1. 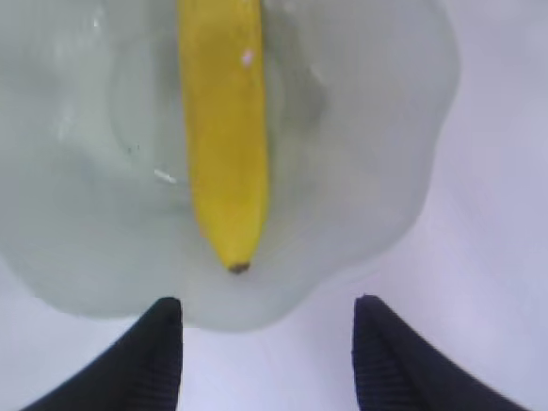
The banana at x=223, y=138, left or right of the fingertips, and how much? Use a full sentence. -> The sideways correction needed to align the end effector with the banana at x=223, y=138 is 0.019 metres to the left.
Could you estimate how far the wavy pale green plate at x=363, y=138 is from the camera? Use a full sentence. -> The z-distance from the camera to the wavy pale green plate at x=363, y=138 is 0.243 metres.
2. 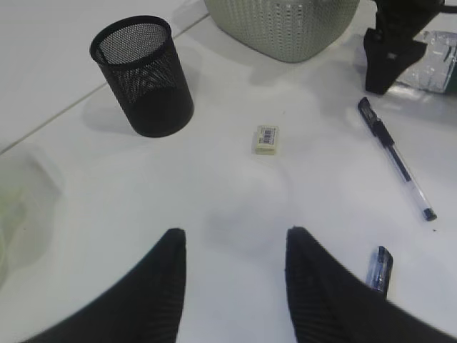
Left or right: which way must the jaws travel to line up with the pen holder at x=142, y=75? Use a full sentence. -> Horizontally, the pen holder at x=142, y=75 is offset from the gripper to the left.
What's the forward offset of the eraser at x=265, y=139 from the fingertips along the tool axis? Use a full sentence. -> The forward distance from the fingertips along the approach axis to the eraser at x=265, y=139 is 0.251 metres.
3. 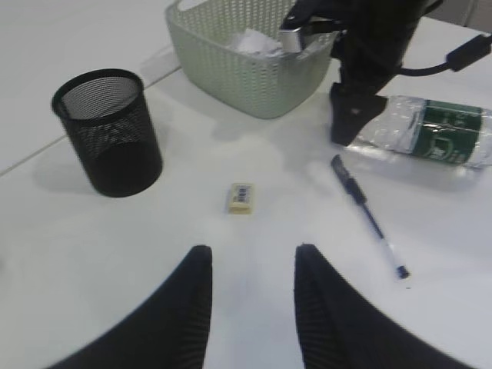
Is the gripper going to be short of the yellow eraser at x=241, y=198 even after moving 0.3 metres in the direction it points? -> no
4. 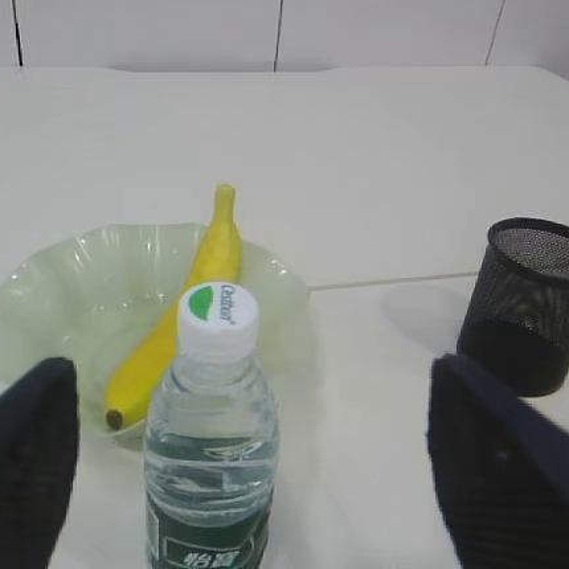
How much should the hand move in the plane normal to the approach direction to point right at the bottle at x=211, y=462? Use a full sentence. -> Lining up the fingers on the bottle at x=211, y=462 means moving them 0.016 metres to the left and 0.111 metres down.
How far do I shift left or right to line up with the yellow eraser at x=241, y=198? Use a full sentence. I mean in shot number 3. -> The lateral move that lines the hand up with the yellow eraser at x=241, y=198 is 0.010 metres to the left.
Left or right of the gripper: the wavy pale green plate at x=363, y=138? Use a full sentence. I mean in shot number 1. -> Aligning the TCP with the wavy pale green plate at x=363, y=138 requires a shift to the right.
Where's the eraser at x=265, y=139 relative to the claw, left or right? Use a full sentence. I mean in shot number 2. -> Horizontally, the eraser at x=265, y=139 is offset from the gripper to the right.
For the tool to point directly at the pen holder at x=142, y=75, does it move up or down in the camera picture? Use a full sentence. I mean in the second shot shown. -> In my own camera frame, to point at the pen holder at x=142, y=75 I have to go up.
